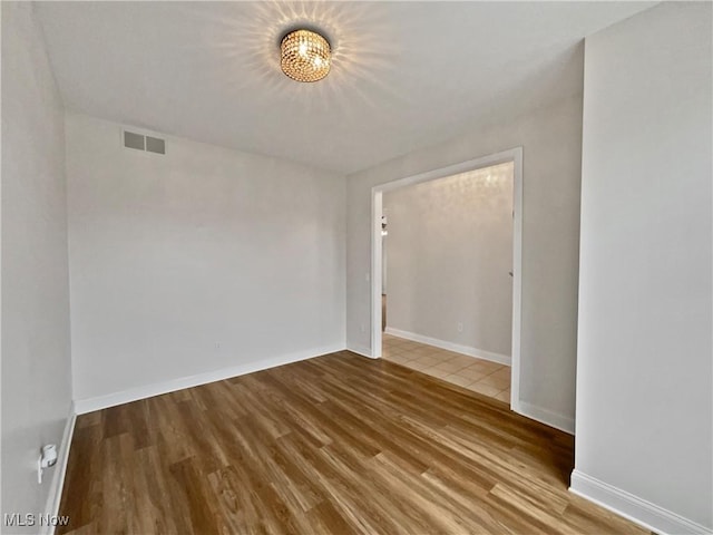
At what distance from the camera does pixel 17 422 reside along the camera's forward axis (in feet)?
3.55

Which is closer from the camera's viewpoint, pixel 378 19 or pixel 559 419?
pixel 378 19

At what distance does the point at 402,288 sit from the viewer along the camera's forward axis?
523 cm

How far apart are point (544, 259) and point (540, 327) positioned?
568mm

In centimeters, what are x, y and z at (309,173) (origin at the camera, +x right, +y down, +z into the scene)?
(-64, -127, 404)

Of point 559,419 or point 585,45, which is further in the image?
point 559,419

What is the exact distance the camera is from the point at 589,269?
1.67 m

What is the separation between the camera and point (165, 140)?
9.73ft

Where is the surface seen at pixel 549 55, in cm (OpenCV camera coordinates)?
(120, -132, 185)

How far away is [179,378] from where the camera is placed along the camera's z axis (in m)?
3.10

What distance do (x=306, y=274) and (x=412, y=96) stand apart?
2.52m

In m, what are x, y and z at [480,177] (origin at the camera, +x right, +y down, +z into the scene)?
(1.71, -1.23, 4.10)

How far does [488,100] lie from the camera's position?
236 centimetres

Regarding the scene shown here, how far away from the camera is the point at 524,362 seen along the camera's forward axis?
103 inches

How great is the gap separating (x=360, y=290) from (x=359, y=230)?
33.9 inches

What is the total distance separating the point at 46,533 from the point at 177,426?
1043 mm

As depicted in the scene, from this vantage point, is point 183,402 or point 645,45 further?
point 183,402

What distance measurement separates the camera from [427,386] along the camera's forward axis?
3.17 metres

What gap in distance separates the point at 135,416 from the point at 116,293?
109 centimetres

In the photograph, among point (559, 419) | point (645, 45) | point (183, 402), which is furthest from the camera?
point (183, 402)

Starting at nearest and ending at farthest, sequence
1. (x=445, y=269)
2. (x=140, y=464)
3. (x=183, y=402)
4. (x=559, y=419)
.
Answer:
(x=140, y=464) < (x=559, y=419) < (x=183, y=402) < (x=445, y=269)

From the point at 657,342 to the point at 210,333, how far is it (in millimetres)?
3601

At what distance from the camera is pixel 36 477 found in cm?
130
